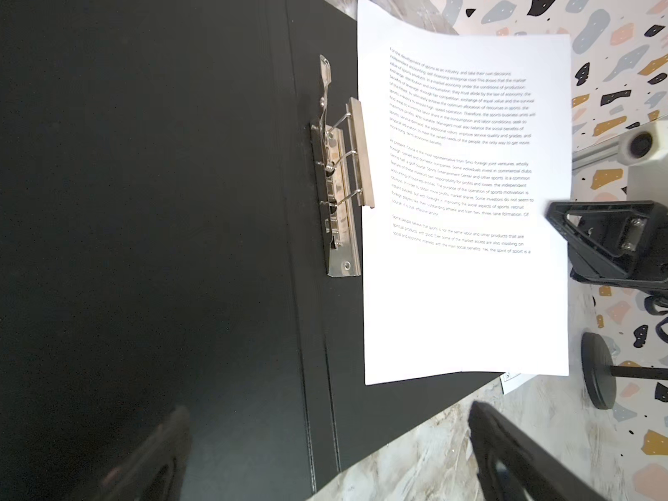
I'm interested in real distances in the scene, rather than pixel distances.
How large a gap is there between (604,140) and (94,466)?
881mm

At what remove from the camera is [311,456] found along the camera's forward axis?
0.142 meters

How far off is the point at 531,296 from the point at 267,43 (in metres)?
0.276

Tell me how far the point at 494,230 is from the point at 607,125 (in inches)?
21.81

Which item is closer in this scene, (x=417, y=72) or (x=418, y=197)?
(x=418, y=197)

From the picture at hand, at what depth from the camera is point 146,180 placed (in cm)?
12.1

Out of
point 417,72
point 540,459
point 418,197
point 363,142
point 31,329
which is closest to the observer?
point 540,459

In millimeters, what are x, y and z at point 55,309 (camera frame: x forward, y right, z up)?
(95, -97, -19)

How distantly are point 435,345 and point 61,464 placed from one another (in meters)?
0.220

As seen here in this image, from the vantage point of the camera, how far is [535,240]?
0.836ft

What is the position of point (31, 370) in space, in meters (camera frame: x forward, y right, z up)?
(0.088, -0.099, -0.037)

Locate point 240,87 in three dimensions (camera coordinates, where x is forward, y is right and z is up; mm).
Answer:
(160, -52, 84)

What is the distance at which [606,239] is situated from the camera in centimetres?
25.1

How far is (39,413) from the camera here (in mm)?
88

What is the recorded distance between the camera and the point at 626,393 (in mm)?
525

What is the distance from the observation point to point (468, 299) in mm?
242

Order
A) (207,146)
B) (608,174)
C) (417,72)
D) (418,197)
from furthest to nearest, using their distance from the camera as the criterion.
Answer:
(608,174) > (417,72) > (418,197) > (207,146)

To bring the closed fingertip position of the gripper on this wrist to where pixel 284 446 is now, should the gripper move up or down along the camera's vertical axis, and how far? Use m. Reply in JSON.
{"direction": "down", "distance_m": 0.035}

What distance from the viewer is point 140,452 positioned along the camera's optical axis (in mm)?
70

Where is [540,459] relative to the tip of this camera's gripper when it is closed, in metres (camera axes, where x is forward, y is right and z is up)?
(-0.026, 0.051, 0.009)

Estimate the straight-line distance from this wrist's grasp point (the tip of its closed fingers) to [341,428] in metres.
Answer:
0.078

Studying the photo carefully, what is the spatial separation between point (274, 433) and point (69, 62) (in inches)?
6.78

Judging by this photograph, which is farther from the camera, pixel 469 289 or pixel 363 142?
pixel 469 289

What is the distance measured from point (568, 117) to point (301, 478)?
0.339m

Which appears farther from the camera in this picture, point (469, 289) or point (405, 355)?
point (469, 289)

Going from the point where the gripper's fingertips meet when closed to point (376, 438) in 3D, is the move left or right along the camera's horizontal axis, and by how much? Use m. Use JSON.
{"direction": "right", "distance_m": 0.029}

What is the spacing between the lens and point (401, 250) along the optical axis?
221mm
